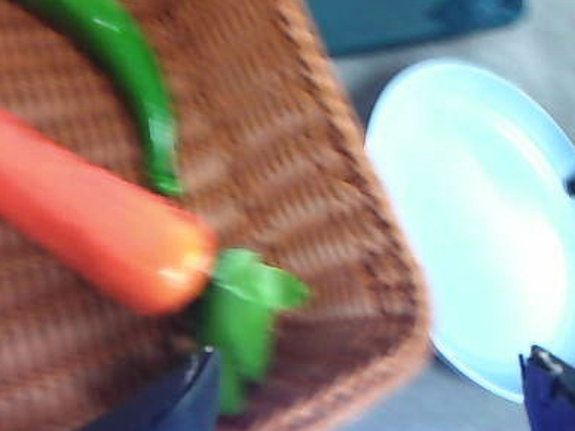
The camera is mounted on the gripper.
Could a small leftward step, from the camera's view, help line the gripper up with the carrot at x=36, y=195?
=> yes
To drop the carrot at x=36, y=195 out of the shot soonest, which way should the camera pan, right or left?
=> right
